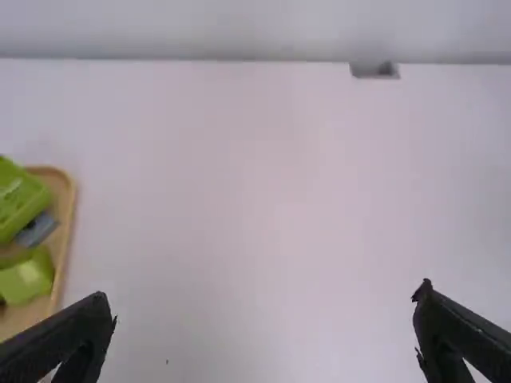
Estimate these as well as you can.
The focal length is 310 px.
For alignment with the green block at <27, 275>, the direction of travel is left.
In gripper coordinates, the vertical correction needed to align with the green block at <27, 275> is 3.5 inches down.
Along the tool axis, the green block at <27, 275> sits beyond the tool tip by 4.7 inches.
